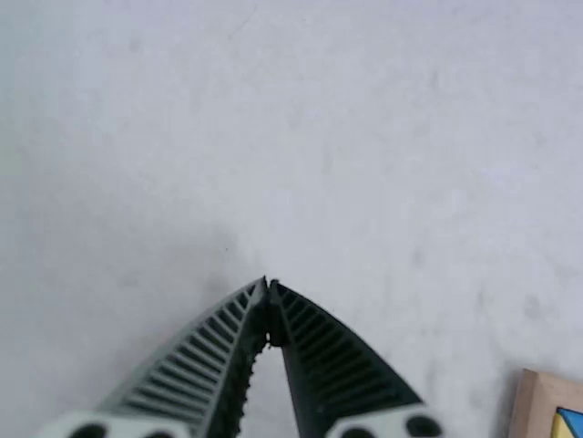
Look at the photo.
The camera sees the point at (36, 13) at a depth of 0.150 metres.
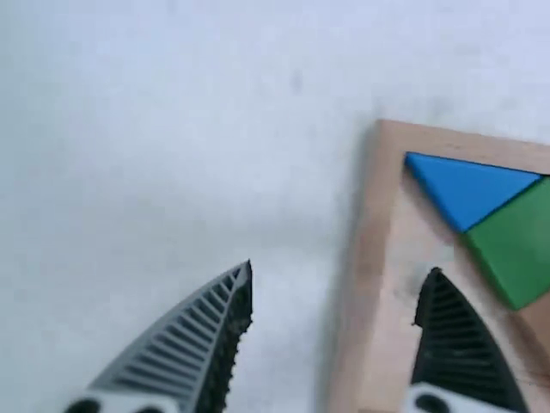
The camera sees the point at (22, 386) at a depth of 0.150 metres.
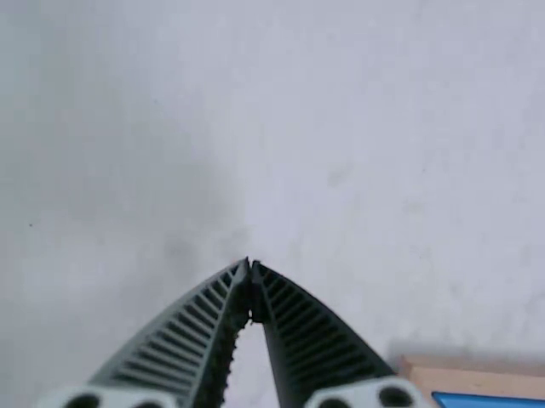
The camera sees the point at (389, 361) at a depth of 0.148 metres.
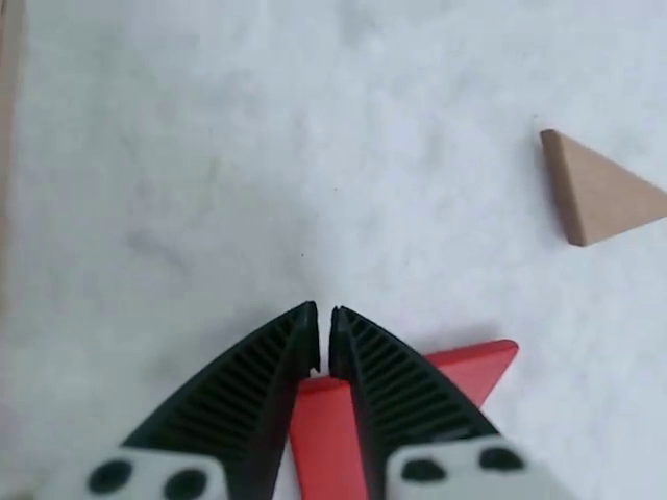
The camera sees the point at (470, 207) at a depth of 0.133 metres.
